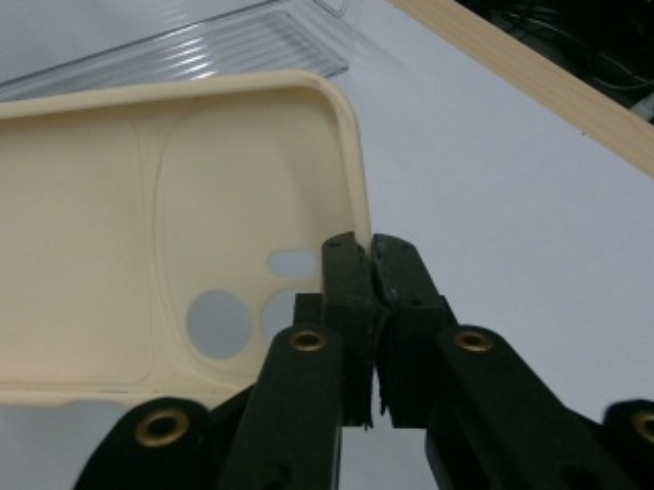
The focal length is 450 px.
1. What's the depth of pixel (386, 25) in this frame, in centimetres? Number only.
38.2
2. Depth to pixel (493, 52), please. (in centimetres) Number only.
41.3
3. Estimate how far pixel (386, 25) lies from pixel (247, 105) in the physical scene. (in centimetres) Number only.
33.6
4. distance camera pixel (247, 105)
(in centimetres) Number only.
9.5
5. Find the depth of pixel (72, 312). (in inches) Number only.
4.1
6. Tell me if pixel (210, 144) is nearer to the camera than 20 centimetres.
Yes
